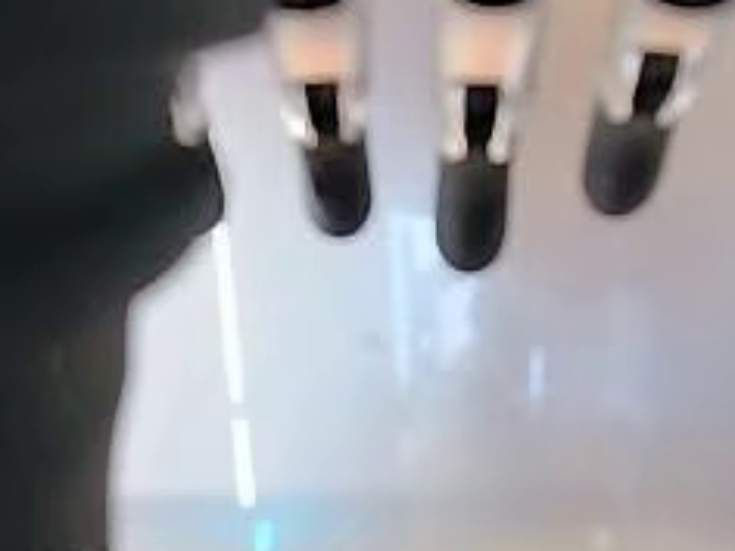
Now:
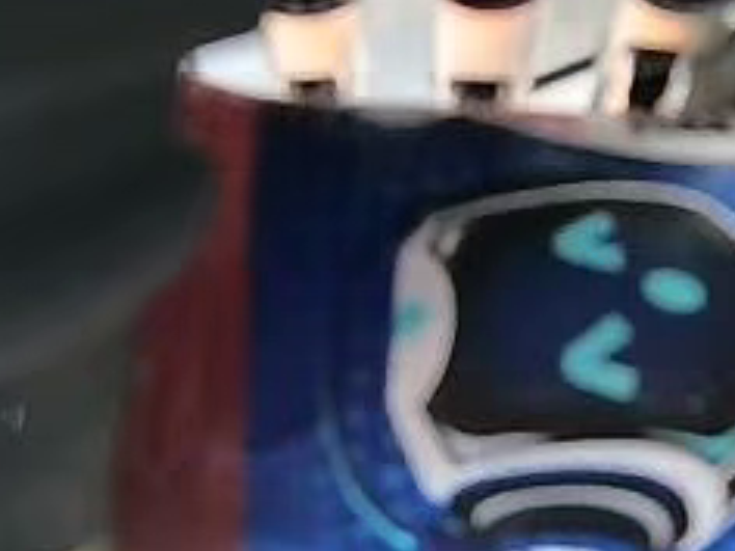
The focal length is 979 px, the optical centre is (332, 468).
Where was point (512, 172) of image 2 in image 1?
moved
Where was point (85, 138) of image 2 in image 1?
on the gripper
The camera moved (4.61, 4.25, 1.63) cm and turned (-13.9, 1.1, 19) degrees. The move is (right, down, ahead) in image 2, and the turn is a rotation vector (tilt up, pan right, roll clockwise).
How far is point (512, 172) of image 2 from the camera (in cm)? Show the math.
Match in image 1: it moved, so can't triangulate
Estimated depth ≈ 9.0 cm
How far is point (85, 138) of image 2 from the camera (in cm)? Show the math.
Match in image 1: it moves with the camera, so can't triangulate
Estimated depth ≈ 5.7 cm
